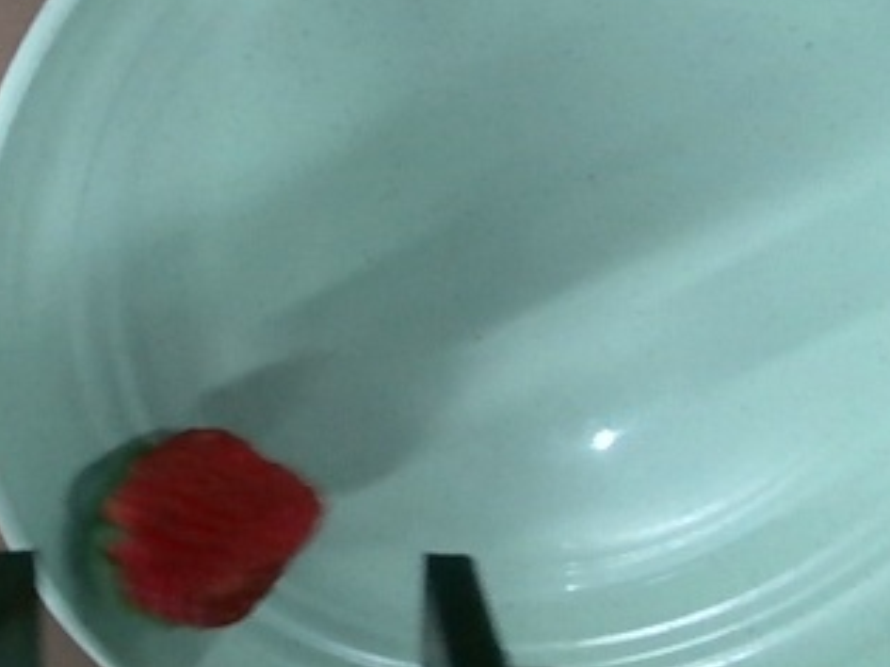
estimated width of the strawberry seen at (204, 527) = 2.9 centimeters
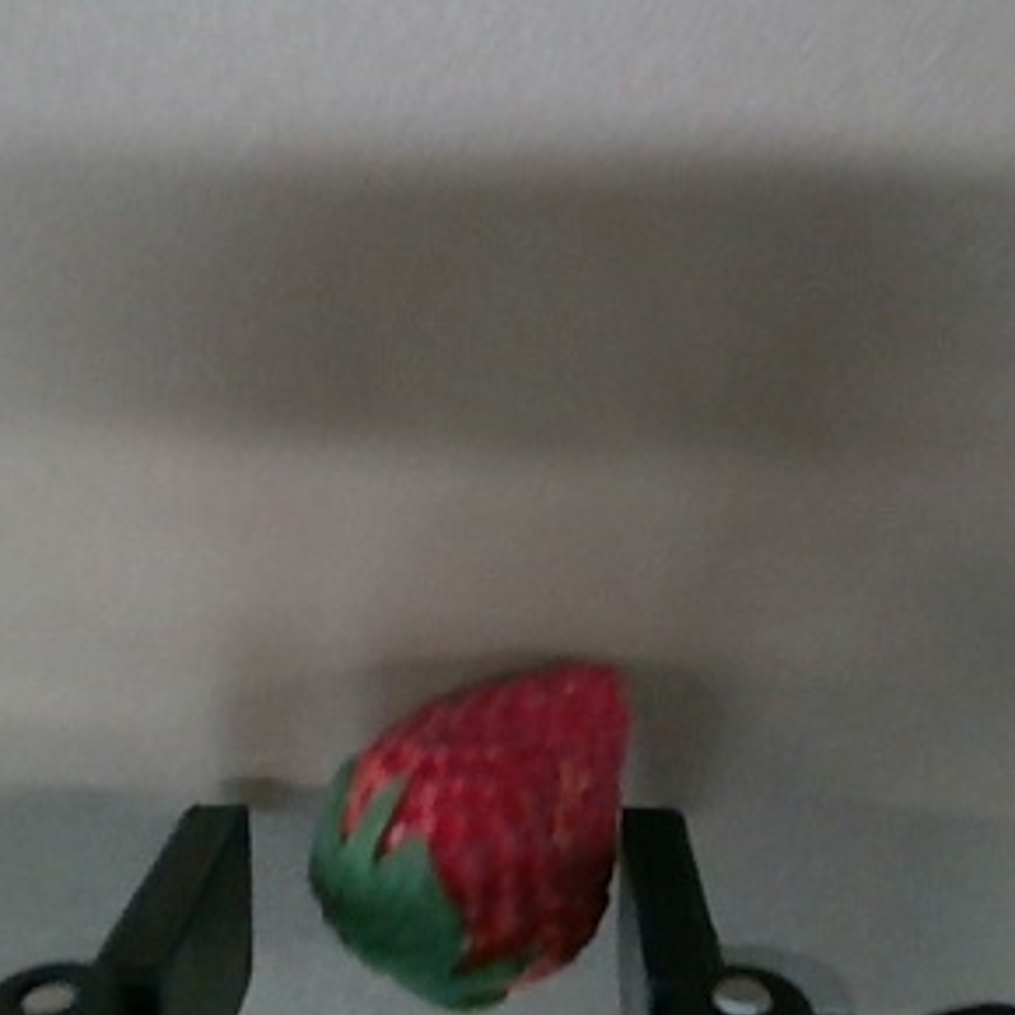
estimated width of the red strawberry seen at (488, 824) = 3.0 centimeters
